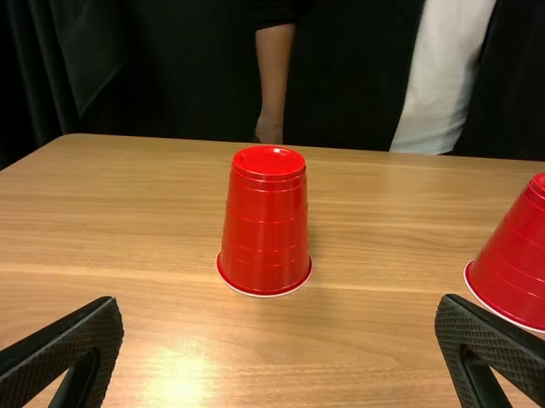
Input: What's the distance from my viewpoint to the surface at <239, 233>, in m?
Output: 0.28 m
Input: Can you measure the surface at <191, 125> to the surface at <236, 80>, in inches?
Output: 5 in
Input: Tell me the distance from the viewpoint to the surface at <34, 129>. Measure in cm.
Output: 66 cm
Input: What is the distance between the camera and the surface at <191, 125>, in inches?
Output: 26 in
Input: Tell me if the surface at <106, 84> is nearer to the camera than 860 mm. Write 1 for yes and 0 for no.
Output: 1
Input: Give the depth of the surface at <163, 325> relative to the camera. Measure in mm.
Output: 265 mm
